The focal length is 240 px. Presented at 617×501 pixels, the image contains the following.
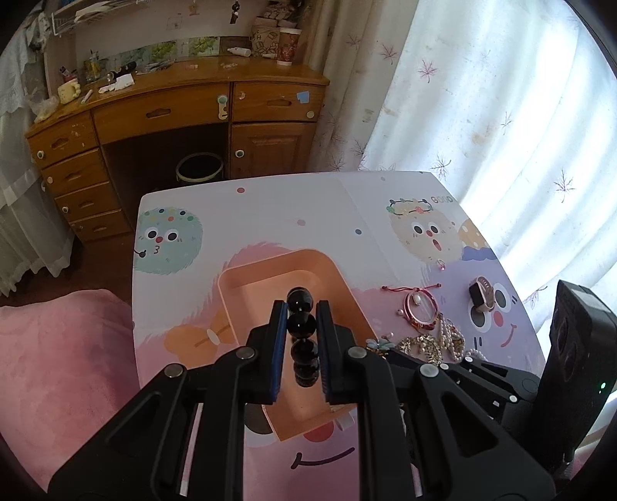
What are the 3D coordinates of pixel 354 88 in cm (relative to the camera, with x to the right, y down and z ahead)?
(16.5, -49.1, 63.7)

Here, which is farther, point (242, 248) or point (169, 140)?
point (169, 140)

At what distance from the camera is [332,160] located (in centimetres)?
86.5

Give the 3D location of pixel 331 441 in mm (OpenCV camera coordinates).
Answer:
(30, 212, 182)

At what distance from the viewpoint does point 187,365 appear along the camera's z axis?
0.677ft

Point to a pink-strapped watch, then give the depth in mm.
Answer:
(482, 295), 306 mm

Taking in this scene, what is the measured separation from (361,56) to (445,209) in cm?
53.5

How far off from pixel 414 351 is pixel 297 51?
1214 millimetres

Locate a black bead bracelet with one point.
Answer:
(302,328)

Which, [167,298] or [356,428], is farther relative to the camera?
[167,298]

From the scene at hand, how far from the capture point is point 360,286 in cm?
30.7

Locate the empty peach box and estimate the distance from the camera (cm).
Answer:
(331, 270), 27.0 cm

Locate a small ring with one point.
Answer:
[440, 263]

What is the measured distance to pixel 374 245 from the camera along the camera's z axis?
0.356m

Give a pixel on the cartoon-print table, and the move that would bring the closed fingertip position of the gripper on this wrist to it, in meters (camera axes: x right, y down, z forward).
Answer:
(270, 208), offset (-0.050, -0.086, 0.231)

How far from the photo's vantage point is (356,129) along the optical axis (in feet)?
2.278

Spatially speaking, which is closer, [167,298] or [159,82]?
[167,298]

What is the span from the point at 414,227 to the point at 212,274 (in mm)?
348

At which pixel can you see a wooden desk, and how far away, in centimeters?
(185, 112), 63.1 centimeters

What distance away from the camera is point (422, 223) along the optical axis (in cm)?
41.6

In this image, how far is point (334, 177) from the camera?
1.447 feet

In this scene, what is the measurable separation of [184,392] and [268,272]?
0.216 meters

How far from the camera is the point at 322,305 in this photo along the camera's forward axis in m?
0.118
